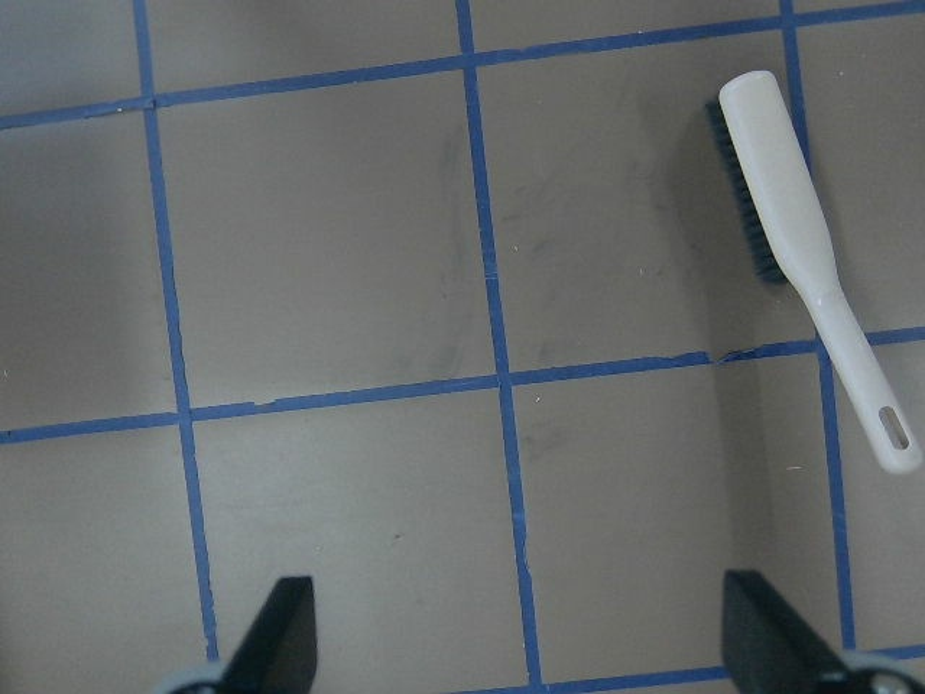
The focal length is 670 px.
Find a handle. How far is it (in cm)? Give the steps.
Location: (898, 451)
Opposite edges: (848, 390), (882, 374)
Apparent span = √((882 − 848)² + (390 − 374)²) = 38 px
Real span ≈ 2.2 cm
Depth = focal length × real span / apparent span = 670 × 2.2 / 38 = 38.8 cm
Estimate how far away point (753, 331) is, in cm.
49.7
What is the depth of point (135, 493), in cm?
51.5
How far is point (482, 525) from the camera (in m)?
0.509
